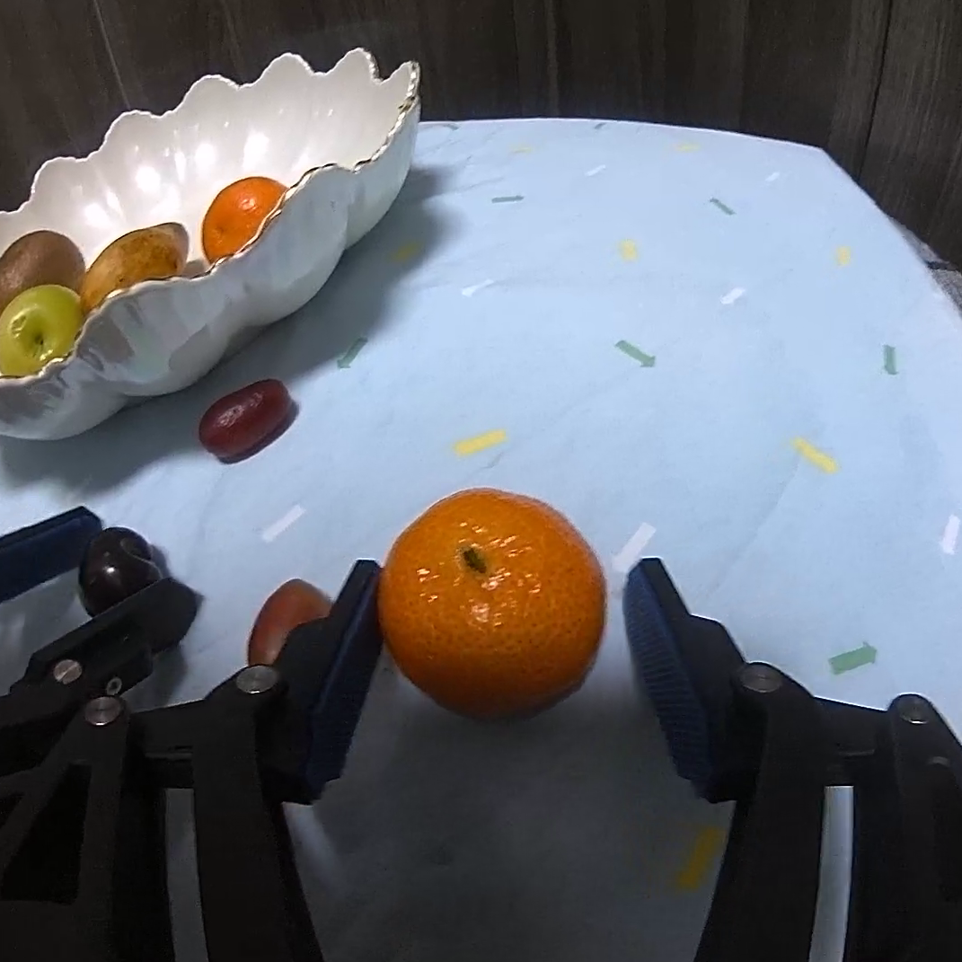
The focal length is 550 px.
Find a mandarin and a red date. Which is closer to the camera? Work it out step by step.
Mandarin: pixel (490, 592), depth ≈ 9.3 cm
Red date: pixel (246, 418), depth ≈ 15.9 cm
Comparison: 9.3 < 15.9
Closer to the camera: mandarin
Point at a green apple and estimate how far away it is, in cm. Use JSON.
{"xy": [41, 321], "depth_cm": 15.6}
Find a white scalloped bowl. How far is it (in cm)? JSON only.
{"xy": [336, 134], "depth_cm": 25.8}
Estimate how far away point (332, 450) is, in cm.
16.2
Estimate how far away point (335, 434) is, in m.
0.166
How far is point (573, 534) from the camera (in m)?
0.108
